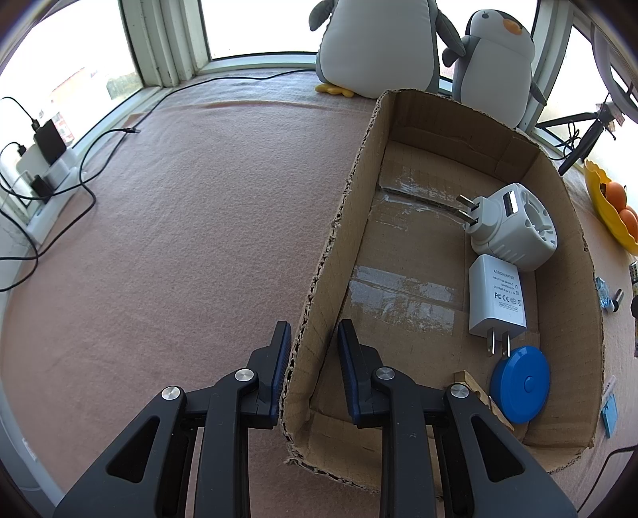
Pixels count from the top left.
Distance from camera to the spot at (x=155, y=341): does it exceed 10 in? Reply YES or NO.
NO
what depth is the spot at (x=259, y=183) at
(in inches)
7.6 in
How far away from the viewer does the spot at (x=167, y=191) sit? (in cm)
19.3 cm
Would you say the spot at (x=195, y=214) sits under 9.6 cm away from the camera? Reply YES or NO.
NO
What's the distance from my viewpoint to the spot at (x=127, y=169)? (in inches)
8.6 in
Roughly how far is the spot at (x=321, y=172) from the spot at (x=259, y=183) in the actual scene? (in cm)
5.3 cm
